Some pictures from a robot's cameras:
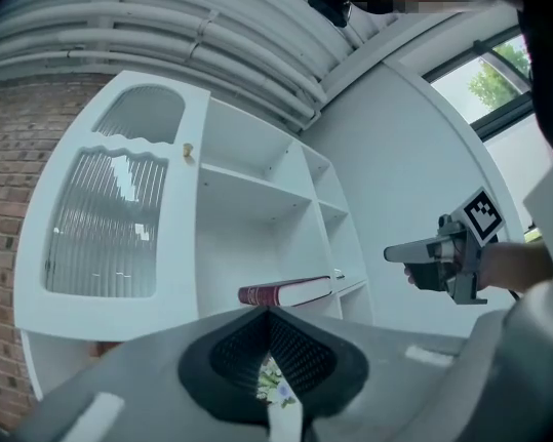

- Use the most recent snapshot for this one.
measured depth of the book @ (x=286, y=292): 277 millimeters
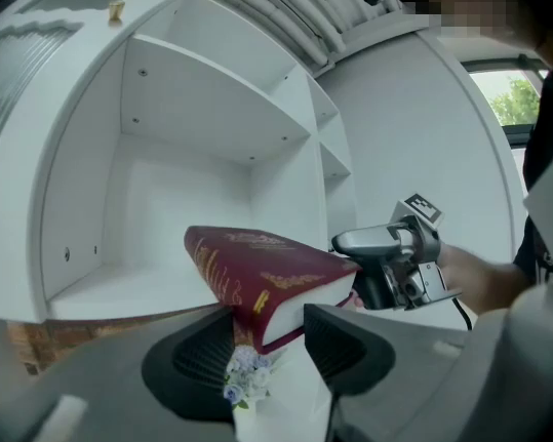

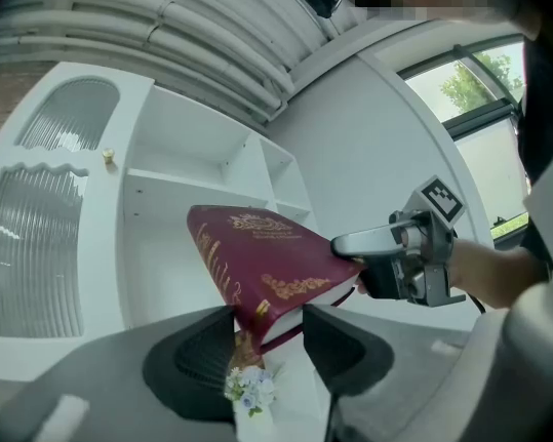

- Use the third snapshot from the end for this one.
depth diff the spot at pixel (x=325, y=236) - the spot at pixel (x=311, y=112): -581 millimeters
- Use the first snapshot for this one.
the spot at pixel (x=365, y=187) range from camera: 960 millimeters
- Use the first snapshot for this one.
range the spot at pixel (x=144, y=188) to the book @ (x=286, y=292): 316 millimeters
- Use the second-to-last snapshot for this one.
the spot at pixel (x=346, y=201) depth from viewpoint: 556 millimeters
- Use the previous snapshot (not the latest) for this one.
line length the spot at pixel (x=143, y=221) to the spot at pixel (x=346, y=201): 622 millimeters
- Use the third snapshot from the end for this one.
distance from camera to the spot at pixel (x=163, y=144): 246 millimeters
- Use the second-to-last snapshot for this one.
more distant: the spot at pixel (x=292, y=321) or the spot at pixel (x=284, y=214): The spot at pixel (x=284, y=214)
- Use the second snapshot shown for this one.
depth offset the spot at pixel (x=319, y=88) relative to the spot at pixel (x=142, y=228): 212 millimeters
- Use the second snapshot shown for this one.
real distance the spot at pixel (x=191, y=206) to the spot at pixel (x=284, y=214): 234 millimeters
